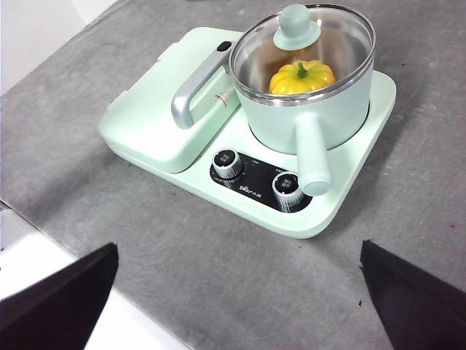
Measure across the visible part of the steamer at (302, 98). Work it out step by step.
Real size: about 14.7 cm
Edges: (237, 91), (367, 105)
Apparent size = sqrt((367 - 237)^2 + (105 - 91)^2) = 131 px
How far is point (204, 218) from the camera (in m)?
0.438
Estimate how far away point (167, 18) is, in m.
0.792
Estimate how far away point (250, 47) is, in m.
0.395
